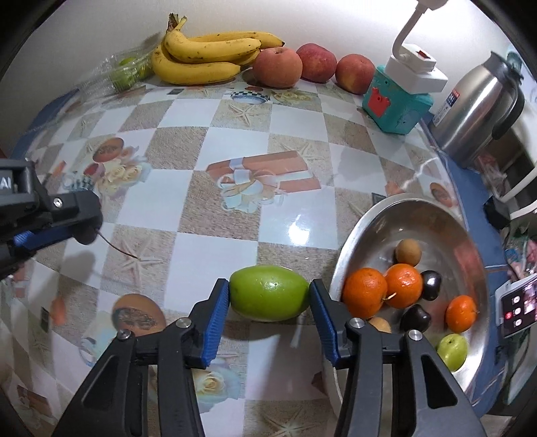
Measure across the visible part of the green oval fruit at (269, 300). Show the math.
Physical span ~ 3.3 cm
Edges: (269, 265), (269, 322)
Span in the image = 322 - 265 = 57 px
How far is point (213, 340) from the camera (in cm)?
7.7
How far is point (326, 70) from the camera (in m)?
0.25
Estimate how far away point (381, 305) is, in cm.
12.4
